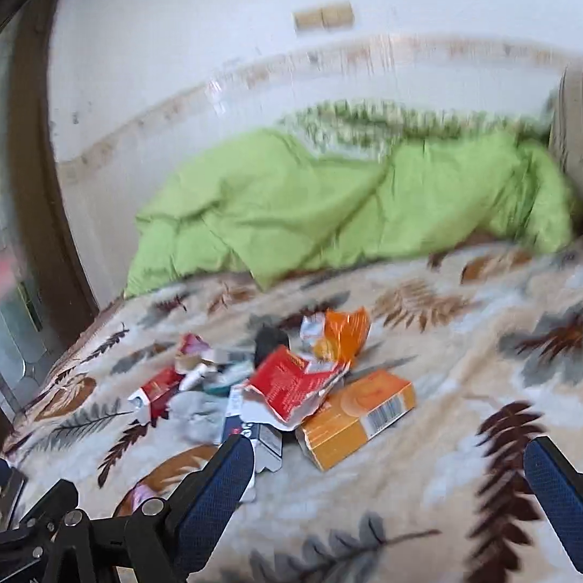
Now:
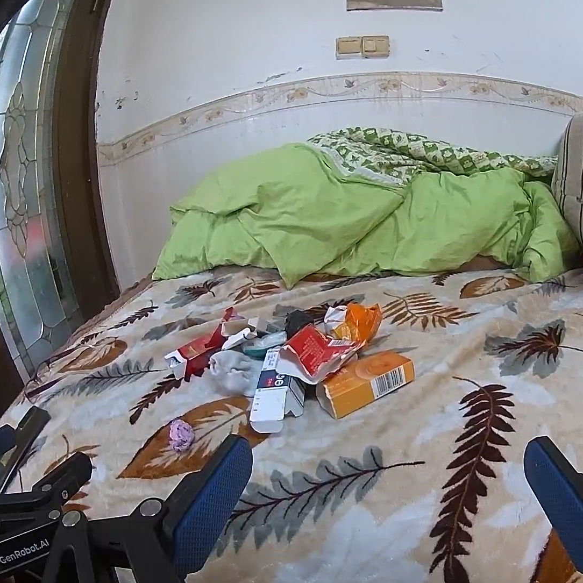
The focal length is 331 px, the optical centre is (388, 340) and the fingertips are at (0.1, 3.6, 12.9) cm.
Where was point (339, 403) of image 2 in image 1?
[323, 453]
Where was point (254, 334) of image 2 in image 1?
[212, 370]
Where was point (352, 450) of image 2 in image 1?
[344, 519]
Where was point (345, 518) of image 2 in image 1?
out of view
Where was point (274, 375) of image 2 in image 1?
[239, 423]
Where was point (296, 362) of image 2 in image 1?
[264, 404]
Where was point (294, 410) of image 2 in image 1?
[270, 464]
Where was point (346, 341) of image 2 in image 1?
[327, 362]
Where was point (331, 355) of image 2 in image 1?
[308, 390]
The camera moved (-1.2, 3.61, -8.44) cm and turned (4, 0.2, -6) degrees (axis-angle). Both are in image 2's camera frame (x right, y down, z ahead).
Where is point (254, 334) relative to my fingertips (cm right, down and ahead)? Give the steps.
Match in image 1: (212, 370)
Lens distortion: too large to triangulate
Depth ≈ 34.8 cm
Right of the camera ≈ -15.0 cm
Down from the camera ≈ -0.7 cm
Offset = (right, down, depth) - fingertips = (-15.0, -0.7, 34.8) - (0.1, 3.6, 12.9) = (-15.1, -4.3, 21.9) cm
If I closed now, would that point be between the fingertips? no
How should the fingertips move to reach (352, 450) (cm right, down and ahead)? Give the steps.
Match in image 1: (344, 519)
Lens distortion: too large to triangulate
Depth ≈ 27.5 cm
Right of the camera ≈ -3.1 cm
Down from the camera ≈ 9.5 cm
Offset = (right, down, depth) - fingertips = (-3.1, 9.5, 27.5) - (0.1, 3.6, 12.9) = (-3.2, 5.9, 14.6) cm
If I closed now, would that point be between the fingertips? no
